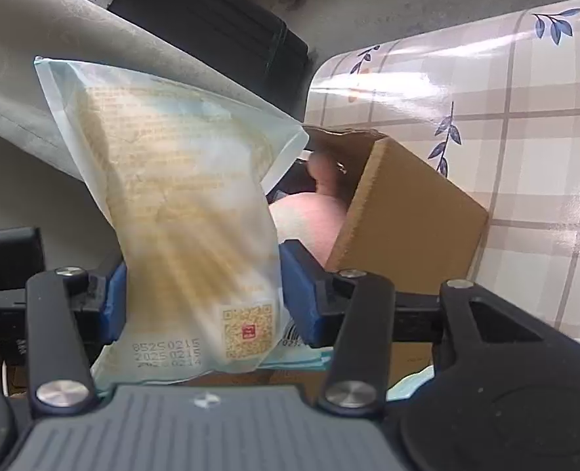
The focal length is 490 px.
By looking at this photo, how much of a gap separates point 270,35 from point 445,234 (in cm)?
100.5

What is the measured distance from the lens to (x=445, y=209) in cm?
29.8

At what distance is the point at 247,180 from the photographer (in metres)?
0.134

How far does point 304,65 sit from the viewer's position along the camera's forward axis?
4.083 ft

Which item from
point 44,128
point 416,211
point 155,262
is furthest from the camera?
point 44,128

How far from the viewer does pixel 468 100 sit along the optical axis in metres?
0.357

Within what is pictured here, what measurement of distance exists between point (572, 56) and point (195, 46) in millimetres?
906

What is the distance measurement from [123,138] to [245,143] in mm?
34

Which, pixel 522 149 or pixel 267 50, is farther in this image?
pixel 267 50

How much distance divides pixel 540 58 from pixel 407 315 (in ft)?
0.996

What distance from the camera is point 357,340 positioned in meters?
0.077

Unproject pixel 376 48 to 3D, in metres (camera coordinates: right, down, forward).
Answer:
(0.094, -0.188, 0.478)

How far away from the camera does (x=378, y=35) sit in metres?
1.106

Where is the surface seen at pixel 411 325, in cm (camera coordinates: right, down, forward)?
(2.4, 1.8, 9.2)

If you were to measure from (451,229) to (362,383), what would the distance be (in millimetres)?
256

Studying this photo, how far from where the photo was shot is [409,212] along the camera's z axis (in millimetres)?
280

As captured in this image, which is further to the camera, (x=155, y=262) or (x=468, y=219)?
(x=468, y=219)

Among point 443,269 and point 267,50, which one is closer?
point 443,269

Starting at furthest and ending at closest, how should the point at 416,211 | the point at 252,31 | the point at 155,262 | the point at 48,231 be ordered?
the point at 252,31 → the point at 48,231 → the point at 416,211 → the point at 155,262

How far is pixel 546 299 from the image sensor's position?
10.57 inches

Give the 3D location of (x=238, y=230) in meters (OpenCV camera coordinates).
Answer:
(-0.013, -0.001, 0.129)

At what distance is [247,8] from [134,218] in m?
1.141

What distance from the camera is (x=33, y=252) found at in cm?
23.3
